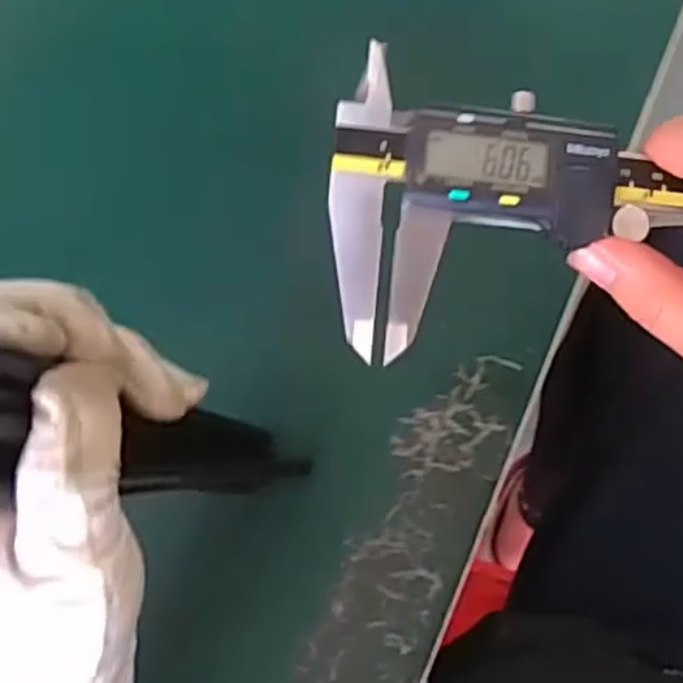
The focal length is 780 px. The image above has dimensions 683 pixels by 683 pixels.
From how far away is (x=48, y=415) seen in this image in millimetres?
223

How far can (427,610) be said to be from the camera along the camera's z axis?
1.128ft

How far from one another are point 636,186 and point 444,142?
0.059 meters

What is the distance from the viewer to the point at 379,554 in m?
0.354

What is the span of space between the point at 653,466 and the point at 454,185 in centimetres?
36.3

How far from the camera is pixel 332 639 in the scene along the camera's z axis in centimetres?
34.9

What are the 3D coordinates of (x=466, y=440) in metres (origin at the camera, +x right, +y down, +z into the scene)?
(0.058, 0.043, 0.358)

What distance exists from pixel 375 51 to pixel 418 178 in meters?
0.040

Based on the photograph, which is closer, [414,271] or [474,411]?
[414,271]

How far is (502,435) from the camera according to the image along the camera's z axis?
1.163ft

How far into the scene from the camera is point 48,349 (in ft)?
0.753

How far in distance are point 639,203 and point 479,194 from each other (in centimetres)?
4.9

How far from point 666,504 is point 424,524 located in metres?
0.228

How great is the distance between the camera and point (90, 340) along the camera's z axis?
234 mm

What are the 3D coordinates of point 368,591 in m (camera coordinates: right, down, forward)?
(0.015, 0.103, 0.351)

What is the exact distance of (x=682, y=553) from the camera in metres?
0.491

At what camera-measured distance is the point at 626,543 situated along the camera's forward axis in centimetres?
49.1

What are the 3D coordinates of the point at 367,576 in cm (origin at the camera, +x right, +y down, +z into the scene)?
(1.4, 9.7, 35.3)

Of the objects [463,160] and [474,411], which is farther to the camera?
[474,411]

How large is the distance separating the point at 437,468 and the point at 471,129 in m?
0.189
